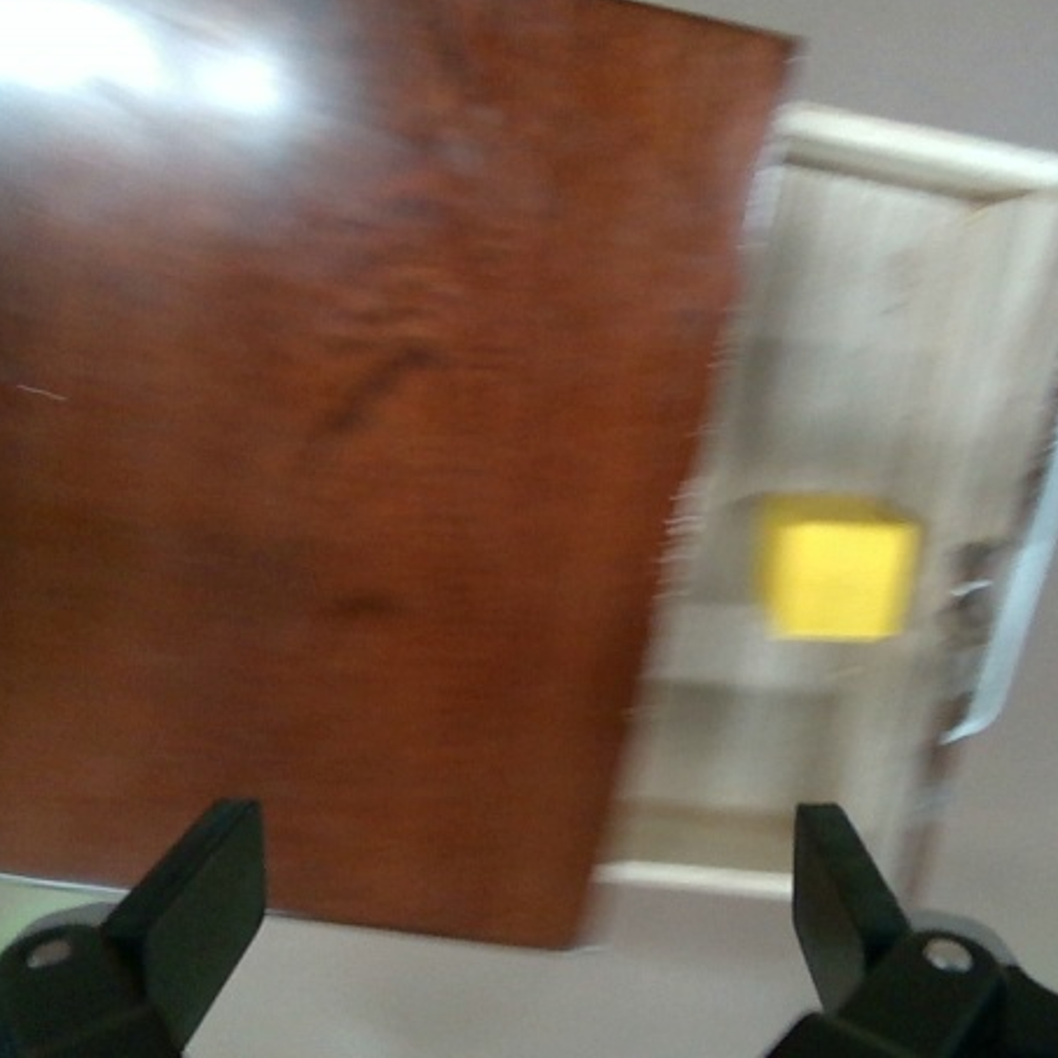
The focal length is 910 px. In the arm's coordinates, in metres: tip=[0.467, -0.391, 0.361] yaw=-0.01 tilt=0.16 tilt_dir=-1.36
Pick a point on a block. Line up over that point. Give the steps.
Block: pixel (837, 566)
Where the gripper would land: (538, 575)
Offset right in the image ≈ 0.130 m
Offset up in the image ≈ -0.024 m
Image right, in the arm's axes = (cos(yaw), sin(yaw)) = (cos(-0.01), sin(-0.01)) = (1.000, -0.010)
Image up, in the arm's axes = (-sin(yaw), cos(yaw)) = (0.010, 1.000)
Move = offset right · image right + offset up · image up = 0.130 · (1.000, -0.010) + (-0.024) · (0.010, 1.000) = (0.130, -0.025) m
New position = tip + move = (0.467, -0.391) + (0.130, -0.025) = (0.597, -0.416) m
Distance to move = √(0.130² + (-0.025)²) = 0.132 m
Lined up before the move (within 0.02 m)? 0.132 ≥ 0.02, so no
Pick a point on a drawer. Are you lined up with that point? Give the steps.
Drawer: pixel (928, 314)
Where the gripper would land: (538, 575)
Offset right in the image ≈ 0.174 m
Offset up in the image ≈ 0.083 m
Image right, in the arm's axes = (cos(yaw), sin(yaw)) = (cos(-0.01), sin(-0.01)) = (1.000, -0.010)
Image up, in the arm's axes = (-sin(yaw), cos(yaw)) = (0.010, 1.000)
Move = offset right · image right + offset up · image up = 0.174 · (1.000, -0.010) + 0.083 · (0.010, 1.000) = (0.175, 0.081) m
New position = tip + move = (0.467, -0.391) + (0.175, 0.081) = (0.642, -0.310) m
Distance to move = √(0.175² + 0.081²) = 0.193 m
Lined up (within 0.02 m)? 0.193 ≥ 0.02, so no
